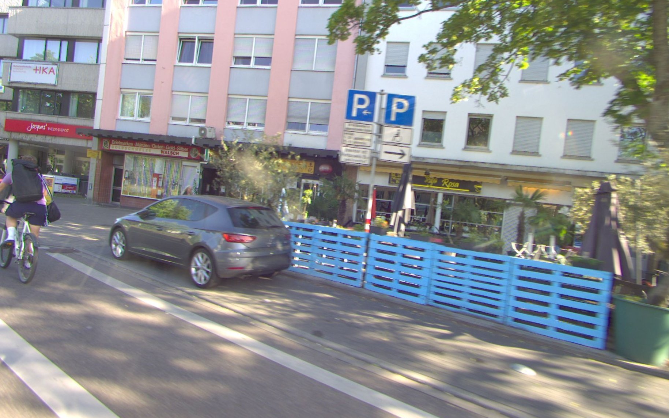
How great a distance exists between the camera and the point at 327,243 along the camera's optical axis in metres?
7.63

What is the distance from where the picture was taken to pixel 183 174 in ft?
61.9

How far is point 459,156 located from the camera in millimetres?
15795

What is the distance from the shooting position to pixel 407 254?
249 inches

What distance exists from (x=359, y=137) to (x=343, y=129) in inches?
14.5

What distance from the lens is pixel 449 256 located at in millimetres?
5920

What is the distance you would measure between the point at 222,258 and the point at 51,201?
247cm

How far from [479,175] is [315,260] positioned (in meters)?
10.4

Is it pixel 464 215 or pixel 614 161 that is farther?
pixel 614 161

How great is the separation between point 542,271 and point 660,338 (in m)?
1.50

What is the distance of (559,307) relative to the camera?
515cm

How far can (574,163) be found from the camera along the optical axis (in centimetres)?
1479

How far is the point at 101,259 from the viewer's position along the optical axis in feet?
23.8

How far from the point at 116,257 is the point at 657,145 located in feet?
30.9

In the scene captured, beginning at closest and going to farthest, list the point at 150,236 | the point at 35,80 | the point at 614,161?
the point at 150,236 < the point at 614,161 < the point at 35,80

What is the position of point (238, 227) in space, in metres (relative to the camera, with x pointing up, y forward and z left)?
(-0.28, 5.79, 1.54)

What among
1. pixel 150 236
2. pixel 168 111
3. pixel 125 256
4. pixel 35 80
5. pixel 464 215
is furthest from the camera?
pixel 35 80

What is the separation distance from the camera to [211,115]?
18.5m

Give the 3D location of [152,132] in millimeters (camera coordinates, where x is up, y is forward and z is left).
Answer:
(3909, 19161, 9615)

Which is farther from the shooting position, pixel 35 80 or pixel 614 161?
pixel 35 80

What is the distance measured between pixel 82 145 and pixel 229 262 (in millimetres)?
27798

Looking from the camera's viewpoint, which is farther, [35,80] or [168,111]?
[35,80]

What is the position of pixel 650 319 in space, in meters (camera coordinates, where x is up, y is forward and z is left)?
(-1.30, 4.38, -3.87)
